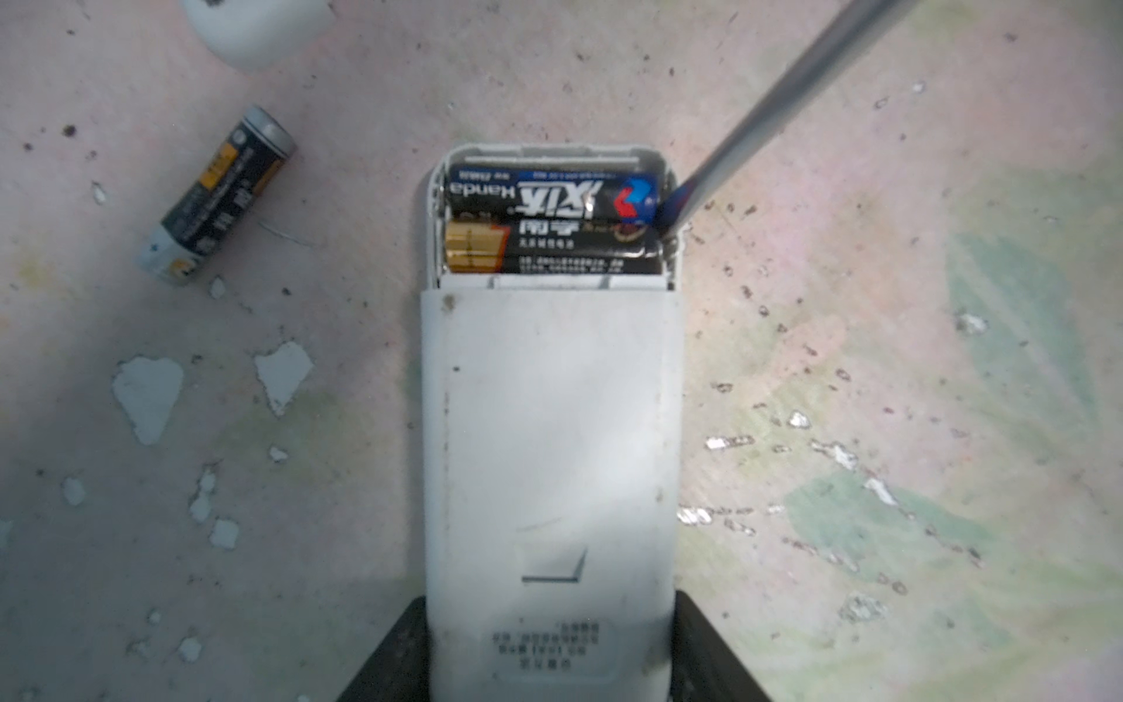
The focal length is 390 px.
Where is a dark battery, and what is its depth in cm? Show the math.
Position in the image: (505, 193)
Endpoints: (446, 191), (657, 198)
Size in the image = √((657 - 446)² + (198 - 191)²) = 211 px
True size ≈ 4.3 cm
Distance = focal length × true size / size in the image = 390 × 4.3 / 211 = 7.9 cm
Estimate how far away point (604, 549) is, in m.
0.081
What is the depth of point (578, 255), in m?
0.081
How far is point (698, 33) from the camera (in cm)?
8.9
